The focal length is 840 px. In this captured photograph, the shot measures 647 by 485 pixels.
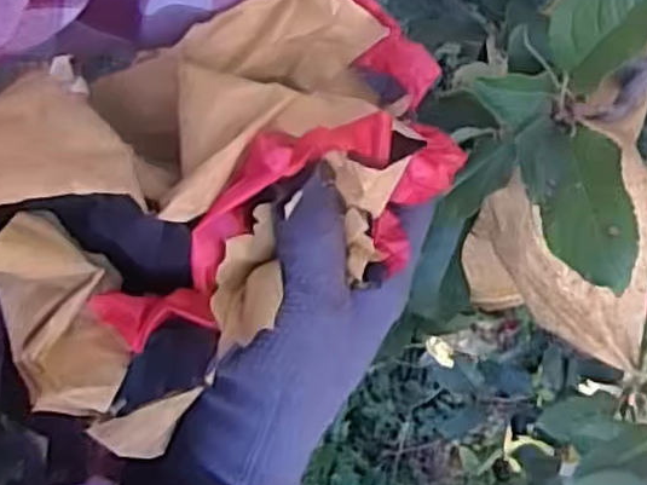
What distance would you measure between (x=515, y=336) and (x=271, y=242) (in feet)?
4.257

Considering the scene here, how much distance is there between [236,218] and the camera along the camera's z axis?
29.8cm

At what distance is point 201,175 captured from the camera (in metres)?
0.283

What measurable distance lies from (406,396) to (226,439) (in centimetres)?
132.2

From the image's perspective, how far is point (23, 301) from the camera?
311 mm

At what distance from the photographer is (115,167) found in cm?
27.9

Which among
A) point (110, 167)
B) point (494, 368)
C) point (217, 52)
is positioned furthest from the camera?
point (494, 368)

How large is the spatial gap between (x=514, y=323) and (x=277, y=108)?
132.9 cm

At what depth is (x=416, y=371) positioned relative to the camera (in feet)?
5.294

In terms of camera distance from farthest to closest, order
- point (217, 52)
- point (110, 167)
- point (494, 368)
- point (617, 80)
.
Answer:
point (494, 368)
point (617, 80)
point (217, 52)
point (110, 167)

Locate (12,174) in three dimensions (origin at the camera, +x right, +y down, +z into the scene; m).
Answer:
(-0.092, -0.021, 0.256)

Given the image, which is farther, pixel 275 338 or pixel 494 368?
pixel 494 368

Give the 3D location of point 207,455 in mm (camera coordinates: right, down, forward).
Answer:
(-44, 81, 330)

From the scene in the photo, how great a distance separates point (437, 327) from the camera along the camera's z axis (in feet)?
2.045

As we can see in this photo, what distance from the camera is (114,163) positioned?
0.280m

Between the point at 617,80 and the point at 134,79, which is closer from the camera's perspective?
the point at 134,79

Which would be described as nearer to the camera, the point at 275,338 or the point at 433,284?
the point at 275,338

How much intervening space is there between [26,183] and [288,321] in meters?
0.104

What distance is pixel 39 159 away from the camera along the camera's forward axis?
10.39 inches

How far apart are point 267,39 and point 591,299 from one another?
195 millimetres

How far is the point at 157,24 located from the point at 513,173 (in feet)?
0.546

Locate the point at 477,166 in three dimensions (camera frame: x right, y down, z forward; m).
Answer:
(0.067, -0.033, 0.360)

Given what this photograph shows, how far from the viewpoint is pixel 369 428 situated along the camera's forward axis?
1626 mm
